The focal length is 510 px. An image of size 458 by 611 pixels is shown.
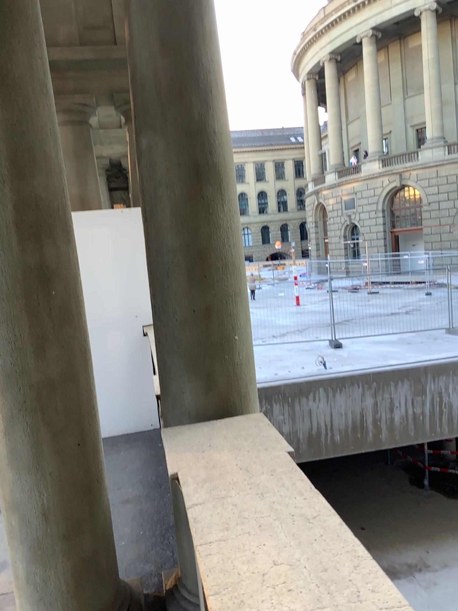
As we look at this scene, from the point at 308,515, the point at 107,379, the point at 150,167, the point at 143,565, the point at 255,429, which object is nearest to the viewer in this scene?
the point at 308,515

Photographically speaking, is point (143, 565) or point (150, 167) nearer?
point (150, 167)

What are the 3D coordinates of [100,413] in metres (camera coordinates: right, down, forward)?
(-1.19, 1.06, 4.70)

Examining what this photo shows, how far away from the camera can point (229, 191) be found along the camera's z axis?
2.01 m

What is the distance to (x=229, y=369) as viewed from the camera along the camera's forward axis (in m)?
2.00

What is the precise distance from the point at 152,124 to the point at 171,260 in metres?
0.51

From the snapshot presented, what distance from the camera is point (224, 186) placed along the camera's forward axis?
200 cm

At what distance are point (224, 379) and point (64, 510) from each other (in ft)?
2.53

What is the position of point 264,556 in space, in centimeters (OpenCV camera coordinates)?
(8, 52, 103)

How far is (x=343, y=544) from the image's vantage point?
3.45 ft

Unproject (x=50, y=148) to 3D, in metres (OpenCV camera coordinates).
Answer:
(-0.66, -0.56, 1.88)

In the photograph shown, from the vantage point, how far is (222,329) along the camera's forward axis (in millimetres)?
1986

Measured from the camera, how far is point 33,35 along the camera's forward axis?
1.84 meters

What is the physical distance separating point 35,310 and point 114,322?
2.87 meters

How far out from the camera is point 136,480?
3684 mm

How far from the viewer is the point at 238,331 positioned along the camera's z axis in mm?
2021

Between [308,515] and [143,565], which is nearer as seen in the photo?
[308,515]

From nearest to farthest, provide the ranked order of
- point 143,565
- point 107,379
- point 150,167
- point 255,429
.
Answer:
point 255,429, point 150,167, point 143,565, point 107,379

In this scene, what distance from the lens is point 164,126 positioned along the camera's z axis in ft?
6.19

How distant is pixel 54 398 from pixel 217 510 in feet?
2.99

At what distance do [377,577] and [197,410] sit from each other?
1111mm

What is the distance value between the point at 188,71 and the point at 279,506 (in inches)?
60.0
